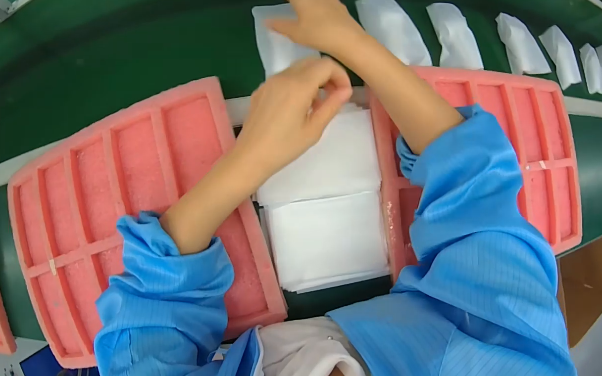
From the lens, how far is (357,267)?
0.392 m

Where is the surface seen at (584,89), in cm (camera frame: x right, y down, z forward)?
(70.8, -26.7, 48.4)

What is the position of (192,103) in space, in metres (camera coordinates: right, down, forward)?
(-0.144, -0.111, 0.371)

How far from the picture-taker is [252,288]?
372 mm

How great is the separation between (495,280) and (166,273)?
11.86 inches

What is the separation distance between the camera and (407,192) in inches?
15.38

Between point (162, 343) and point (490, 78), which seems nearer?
point (162, 343)

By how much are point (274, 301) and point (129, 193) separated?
0.798 ft

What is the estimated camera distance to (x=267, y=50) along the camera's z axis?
39.5 centimetres

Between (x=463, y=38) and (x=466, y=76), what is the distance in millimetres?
75

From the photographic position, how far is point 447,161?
0.906 ft

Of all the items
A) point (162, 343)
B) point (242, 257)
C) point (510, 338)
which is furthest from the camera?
point (242, 257)

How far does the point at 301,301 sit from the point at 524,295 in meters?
0.285

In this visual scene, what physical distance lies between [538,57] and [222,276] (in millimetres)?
685

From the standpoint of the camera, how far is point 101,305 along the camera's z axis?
0.256 meters

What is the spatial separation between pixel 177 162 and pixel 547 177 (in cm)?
61.2

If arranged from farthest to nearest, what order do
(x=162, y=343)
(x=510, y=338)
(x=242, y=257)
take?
(x=242, y=257) > (x=162, y=343) > (x=510, y=338)

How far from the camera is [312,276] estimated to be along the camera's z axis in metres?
0.389

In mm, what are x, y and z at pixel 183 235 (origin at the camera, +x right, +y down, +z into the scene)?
(-116, 45, 279)

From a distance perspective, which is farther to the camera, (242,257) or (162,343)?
(242,257)

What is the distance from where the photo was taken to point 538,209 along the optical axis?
0.410 m

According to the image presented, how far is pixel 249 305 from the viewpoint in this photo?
0.367 meters
